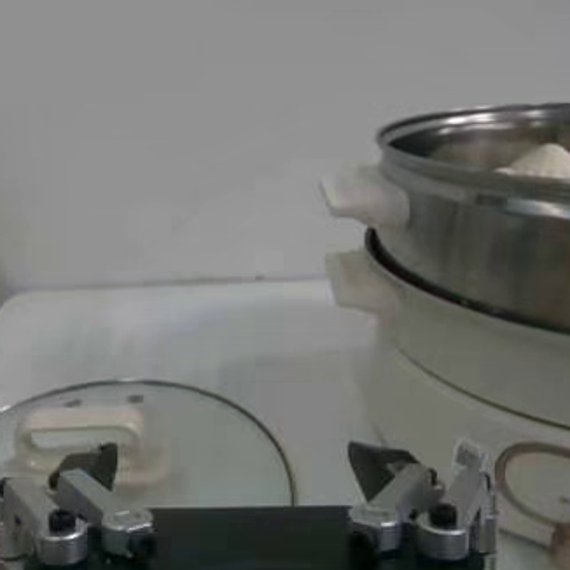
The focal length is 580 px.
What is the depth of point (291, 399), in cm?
50.0
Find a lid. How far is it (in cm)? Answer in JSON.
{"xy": [201, 458], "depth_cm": 43.4}
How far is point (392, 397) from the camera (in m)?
0.40
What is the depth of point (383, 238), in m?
0.37
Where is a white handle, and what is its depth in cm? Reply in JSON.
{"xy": [364, 200], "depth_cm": 34.3}
